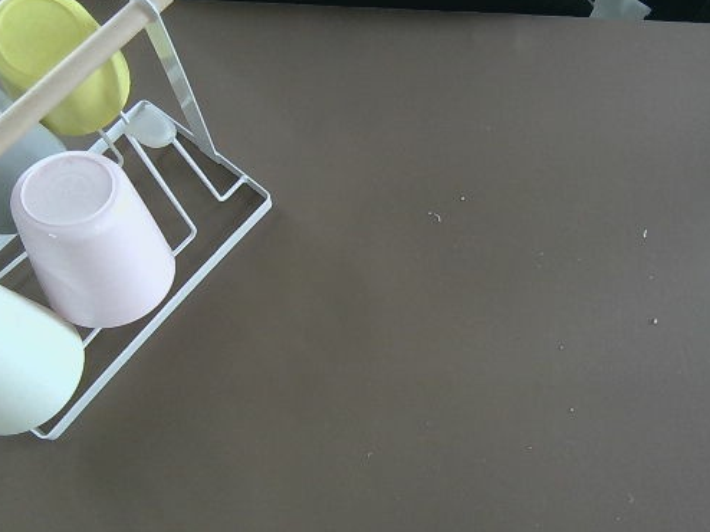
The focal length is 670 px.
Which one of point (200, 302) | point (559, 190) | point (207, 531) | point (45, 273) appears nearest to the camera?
point (45, 273)

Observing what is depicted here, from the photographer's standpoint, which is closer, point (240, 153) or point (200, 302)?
point (200, 302)

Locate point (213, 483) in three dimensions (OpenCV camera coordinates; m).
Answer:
(-0.095, 0.147, 0.454)

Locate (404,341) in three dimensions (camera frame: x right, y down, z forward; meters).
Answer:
(0.037, 0.056, 0.489)

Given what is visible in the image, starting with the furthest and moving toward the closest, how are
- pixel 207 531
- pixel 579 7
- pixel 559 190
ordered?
pixel 579 7, pixel 559 190, pixel 207 531

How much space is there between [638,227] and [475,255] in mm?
135

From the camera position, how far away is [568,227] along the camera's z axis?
1.706 feet

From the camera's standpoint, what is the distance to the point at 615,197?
529 mm

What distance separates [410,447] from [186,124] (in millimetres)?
304

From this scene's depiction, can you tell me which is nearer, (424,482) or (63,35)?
(63,35)

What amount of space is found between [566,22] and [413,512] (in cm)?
43.0

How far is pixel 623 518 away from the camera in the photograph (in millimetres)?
450

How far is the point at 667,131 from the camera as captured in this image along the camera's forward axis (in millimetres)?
550

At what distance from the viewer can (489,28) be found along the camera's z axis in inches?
22.81

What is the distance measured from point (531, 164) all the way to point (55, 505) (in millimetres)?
426

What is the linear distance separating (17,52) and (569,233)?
1.277ft

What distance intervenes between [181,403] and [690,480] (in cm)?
36.4

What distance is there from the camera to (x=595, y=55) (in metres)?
0.573

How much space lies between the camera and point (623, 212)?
0.525 metres

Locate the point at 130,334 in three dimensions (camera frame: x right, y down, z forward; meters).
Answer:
(-0.160, 0.049, 0.486)

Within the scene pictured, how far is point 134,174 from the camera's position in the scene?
52.6 centimetres

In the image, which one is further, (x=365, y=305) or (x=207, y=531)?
(x=365, y=305)

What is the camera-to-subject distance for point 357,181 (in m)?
0.530
